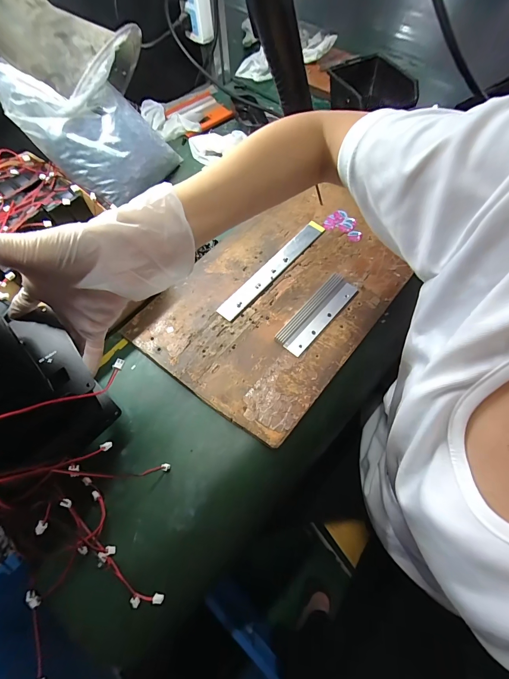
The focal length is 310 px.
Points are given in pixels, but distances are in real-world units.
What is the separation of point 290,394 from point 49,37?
21.60 inches

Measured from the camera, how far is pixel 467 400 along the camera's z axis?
20.4 centimetres

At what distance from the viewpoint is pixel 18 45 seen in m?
0.41

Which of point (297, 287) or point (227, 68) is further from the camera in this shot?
point (227, 68)

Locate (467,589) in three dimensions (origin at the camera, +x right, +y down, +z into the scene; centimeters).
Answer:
(12.3, 14.5, 18.0)

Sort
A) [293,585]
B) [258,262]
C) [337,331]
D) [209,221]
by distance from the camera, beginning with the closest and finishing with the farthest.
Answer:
[209,221] < [337,331] < [258,262] < [293,585]

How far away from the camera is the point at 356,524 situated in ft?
1.85

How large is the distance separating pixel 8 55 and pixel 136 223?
1.413ft

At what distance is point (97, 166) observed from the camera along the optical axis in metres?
0.44

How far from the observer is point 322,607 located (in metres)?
0.79

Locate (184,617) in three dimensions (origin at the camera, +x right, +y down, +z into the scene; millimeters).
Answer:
(-181, 718, 804)

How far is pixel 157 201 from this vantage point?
224 millimetres

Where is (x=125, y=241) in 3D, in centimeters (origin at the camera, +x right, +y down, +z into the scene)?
(-9.1, -6.9, 22.0)

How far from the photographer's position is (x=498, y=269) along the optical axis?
0.18 m

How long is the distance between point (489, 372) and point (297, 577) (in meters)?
0.98

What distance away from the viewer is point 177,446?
35.9 cm

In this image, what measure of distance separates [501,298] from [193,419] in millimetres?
311

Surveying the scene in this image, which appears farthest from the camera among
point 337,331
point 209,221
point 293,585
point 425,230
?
point 293,585

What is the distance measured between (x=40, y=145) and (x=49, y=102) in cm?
5.7

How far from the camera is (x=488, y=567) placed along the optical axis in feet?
0.55

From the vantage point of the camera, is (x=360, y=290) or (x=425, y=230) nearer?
(x=425, y=230)

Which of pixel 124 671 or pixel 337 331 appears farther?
pixel 124 671

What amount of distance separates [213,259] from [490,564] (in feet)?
1.38
